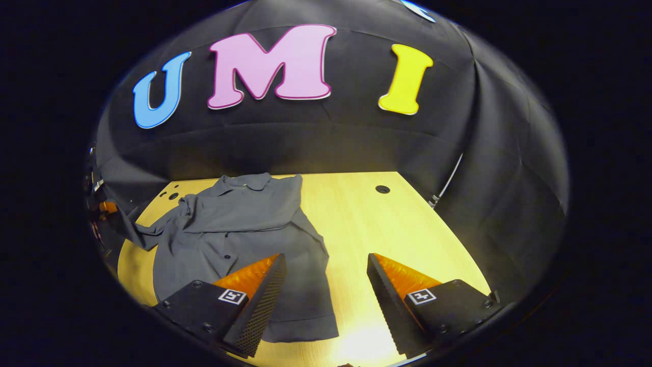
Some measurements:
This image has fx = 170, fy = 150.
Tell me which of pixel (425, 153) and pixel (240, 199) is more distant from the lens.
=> pixel (425, 153)
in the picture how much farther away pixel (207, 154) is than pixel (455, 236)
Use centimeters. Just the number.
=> 12.6
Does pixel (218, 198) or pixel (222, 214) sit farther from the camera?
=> pixel (218, 198)
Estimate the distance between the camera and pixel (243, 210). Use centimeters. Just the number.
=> 40.4
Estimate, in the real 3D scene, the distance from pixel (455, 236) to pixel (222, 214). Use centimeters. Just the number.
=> 64.5
